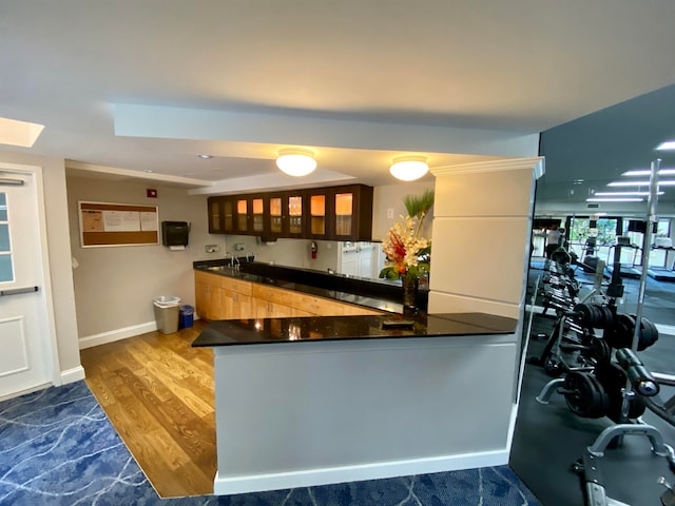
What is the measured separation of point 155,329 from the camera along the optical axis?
4422 millimetres

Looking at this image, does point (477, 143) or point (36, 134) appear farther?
point (36, 134)

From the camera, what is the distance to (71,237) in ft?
11.7

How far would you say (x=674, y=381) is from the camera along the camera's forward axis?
7.04 feet

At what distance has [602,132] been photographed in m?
2.26

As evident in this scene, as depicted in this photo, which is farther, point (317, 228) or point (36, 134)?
point (317, 228)

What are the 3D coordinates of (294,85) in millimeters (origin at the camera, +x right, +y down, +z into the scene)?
(-185, -723, 1237)

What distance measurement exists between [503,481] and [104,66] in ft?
10.0

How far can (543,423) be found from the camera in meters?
2.44

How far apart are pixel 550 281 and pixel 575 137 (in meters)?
2.43

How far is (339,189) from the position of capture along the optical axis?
3340 millimetres

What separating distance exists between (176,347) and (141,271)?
1305mm

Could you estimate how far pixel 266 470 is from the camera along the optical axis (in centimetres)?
178

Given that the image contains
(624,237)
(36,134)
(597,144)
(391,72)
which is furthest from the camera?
(624,237)

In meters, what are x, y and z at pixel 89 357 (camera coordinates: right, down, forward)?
(-3.06, 1.29, 3.53)

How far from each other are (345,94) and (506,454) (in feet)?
8.30

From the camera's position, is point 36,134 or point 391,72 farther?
point 36,134

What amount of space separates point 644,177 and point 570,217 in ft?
2.77

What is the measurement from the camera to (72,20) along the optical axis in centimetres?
85

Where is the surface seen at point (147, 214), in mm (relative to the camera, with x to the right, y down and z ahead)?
(-2801, -566, 4211)

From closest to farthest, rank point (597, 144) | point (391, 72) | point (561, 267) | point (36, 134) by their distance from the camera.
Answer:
point (391, 72), point (36, 134), point (597, 144), point (561, 267)

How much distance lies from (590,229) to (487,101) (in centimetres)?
353

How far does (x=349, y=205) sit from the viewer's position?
3.29 meters
